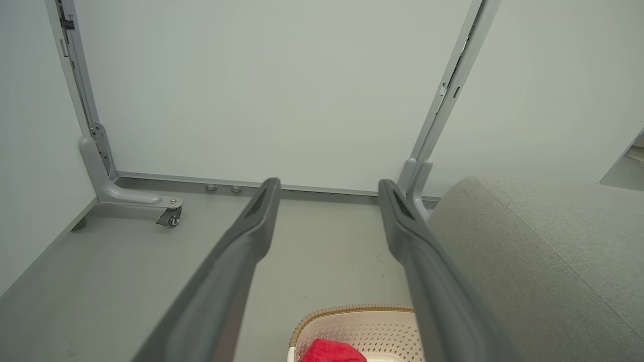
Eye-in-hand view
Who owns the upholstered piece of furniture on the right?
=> The photo can't show who owns it.
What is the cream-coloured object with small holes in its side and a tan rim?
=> It looks like a plastic laundry basket.
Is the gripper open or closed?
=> It is open.
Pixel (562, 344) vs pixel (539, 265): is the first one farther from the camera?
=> No
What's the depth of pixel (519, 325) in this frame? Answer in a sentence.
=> Along the camera's viewing axis, pixel (519, 325) is 17.5 inches out.
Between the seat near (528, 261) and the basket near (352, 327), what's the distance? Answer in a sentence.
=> The basket near (352, 327) lies at a distance from the seat near (528, 261) of about 14.5 inches.
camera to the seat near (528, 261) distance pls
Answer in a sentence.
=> The distance between the lens and the seat near (528, 261) is 18.0 inches.
